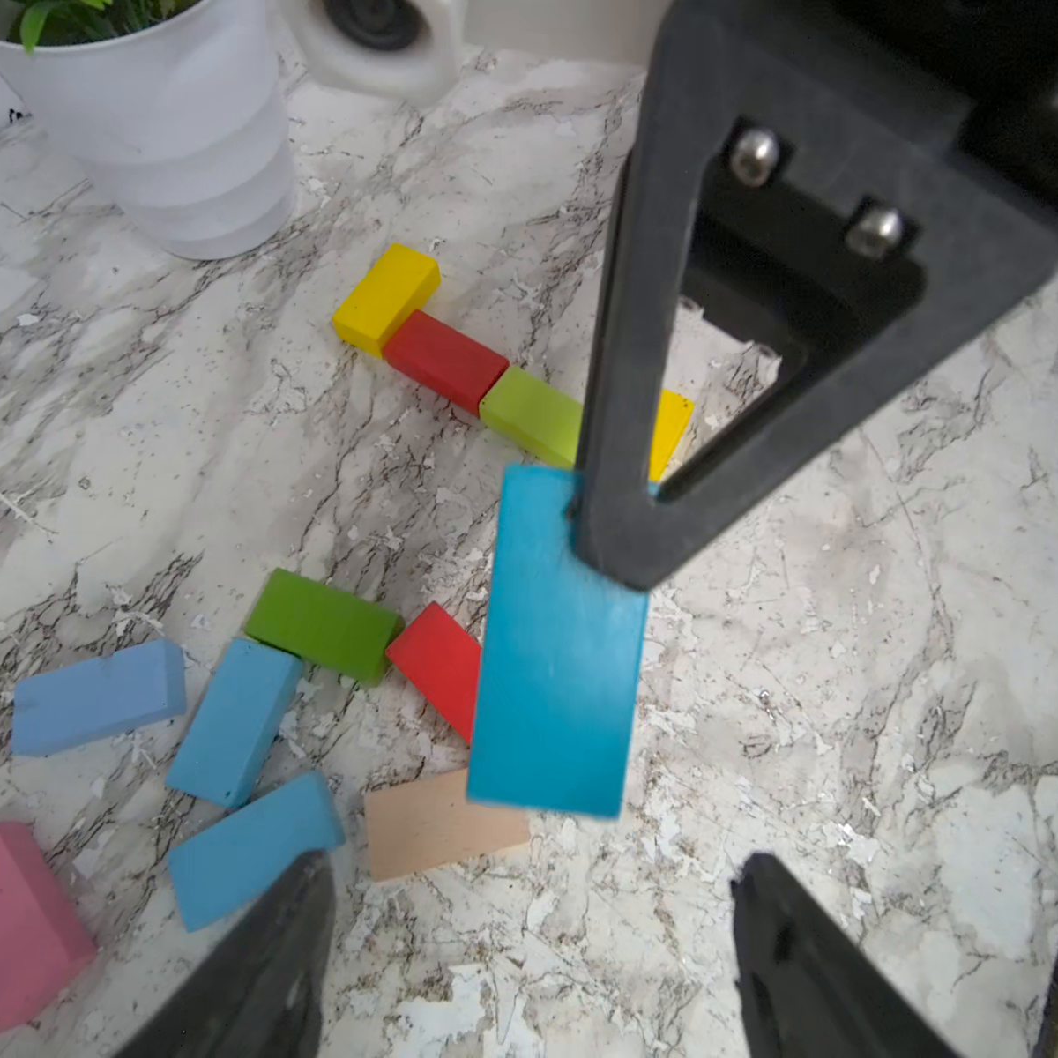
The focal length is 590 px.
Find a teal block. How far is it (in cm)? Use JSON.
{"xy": [557, 642], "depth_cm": 9.9}
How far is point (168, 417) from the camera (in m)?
0.31
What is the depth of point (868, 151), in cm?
7.8
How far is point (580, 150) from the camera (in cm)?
38.7
